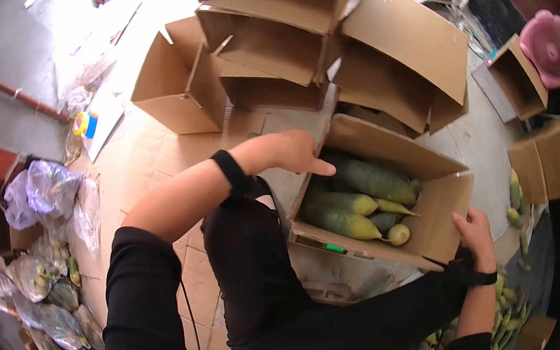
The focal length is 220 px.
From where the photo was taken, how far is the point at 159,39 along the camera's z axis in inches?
23.25

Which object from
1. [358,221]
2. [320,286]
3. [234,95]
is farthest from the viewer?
[234,95]

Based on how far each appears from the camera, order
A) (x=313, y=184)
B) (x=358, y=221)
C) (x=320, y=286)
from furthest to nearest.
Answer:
1. (x=320, y=286)
2. (x=313, y=184)
3. (x=358, y=221)

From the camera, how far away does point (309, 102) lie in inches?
31.78

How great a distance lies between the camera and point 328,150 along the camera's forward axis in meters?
0.56

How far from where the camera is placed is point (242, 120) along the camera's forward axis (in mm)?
821

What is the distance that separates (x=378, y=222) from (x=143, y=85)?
77.9 centimetres

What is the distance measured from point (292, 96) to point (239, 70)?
0.28 meters

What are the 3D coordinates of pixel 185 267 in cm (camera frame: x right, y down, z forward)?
(-36.9, 36.5, 76.2)

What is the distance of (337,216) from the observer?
45.9cm

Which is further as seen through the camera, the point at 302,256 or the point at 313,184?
the point at 302,256

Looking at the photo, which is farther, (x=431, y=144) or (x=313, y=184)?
(x=431, y=144)

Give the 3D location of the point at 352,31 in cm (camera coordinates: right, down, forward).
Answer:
(15.3, -30.2, 37.9)

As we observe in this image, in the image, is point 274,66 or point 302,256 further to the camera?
point 302,256

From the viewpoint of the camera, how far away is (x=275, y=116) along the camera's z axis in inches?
31.91

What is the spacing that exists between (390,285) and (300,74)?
792 mm

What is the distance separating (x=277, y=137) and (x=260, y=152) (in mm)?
40

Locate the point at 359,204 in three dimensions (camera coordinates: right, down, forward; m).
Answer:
(0.184, 0.071, 0.491)

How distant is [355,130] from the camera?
1.317ft

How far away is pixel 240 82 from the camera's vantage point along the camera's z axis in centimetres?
83.9

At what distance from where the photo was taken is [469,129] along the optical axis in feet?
2.45

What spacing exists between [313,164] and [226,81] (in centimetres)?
70.8

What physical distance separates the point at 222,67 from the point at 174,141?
15.20 inches
